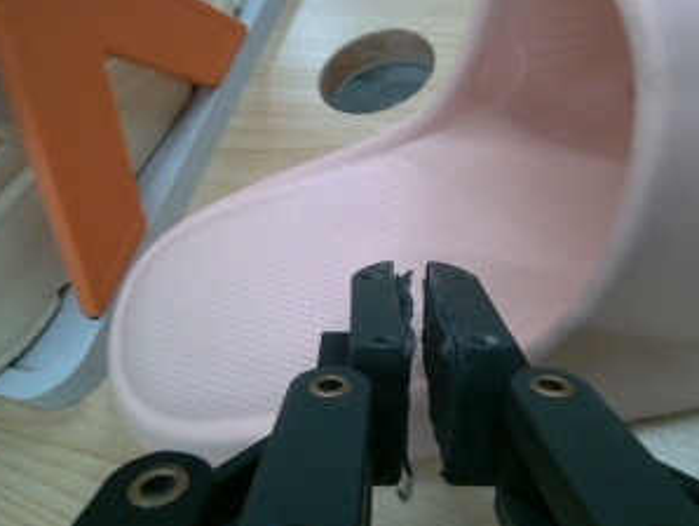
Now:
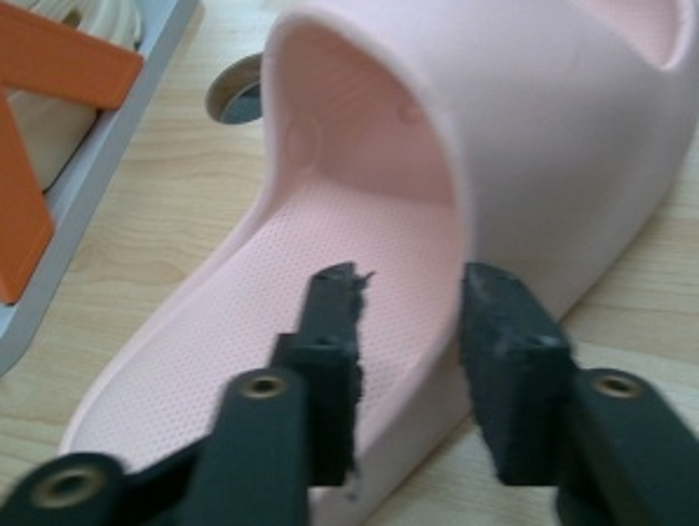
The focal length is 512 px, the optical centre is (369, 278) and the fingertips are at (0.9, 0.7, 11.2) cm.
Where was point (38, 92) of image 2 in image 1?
[136, 63]
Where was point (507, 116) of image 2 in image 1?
out of view
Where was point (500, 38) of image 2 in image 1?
out of view
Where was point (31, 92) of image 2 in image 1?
[128, 63]
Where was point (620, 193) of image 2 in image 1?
out of view
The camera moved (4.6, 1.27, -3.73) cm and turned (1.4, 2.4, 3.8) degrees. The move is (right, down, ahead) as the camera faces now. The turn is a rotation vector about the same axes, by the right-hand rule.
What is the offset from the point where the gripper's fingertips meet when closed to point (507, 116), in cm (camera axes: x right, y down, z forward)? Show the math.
In image 1: out of view, so can't triangulate
Depth ≈ 9.7 cm
Right of the camera = (x - centre x) * depth / focal length = (507 - 369) * 9.7 / 512 = 2.6 cm
Down from the camera = (y - centre y) * depth / focal length = (116 - 278) * 9.7 / 512 = -3.1 cm
From the fingertips = (right, down, depth) - fingertips = (2.6, -3.1, 9.7) - (0.9, 0.7, 11.2) = (1.7, -3.8, -1.5) cm
Between the fingers? no
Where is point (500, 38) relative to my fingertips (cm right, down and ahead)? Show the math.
In image 1: out of view, so can't triangulate
Depth ≈ 9.9 cm
Right of the camera = (x - centre x) * depth / focal length = (500 - 369) * 9.9 / 512 = 2.5 cm
Down from the camera = (y - centre y) * depth / focal length = (38 - 278) * 9.9 / 512 = -4.6 cm
From the fingertips = (right, down, depth) - fingertips = (2.5, -4.6, 9.9) - (0.9, 0.7, 11.2) = (1.6, -5.3, -1.3) cm
Between the fingers? no
